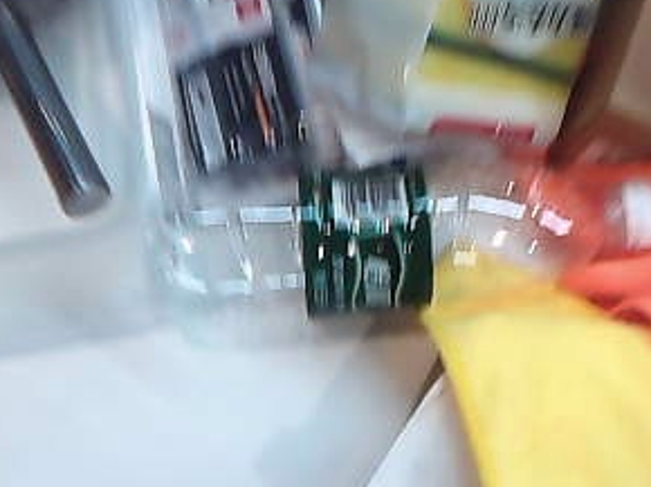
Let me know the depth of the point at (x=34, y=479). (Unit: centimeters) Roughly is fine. 47cm
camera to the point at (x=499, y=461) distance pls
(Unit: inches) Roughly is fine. 16in
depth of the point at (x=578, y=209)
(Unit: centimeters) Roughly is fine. 45cm
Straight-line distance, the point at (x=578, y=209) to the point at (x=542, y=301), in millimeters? 44mm
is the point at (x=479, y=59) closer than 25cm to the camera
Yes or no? no
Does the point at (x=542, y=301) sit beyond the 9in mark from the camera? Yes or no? yes
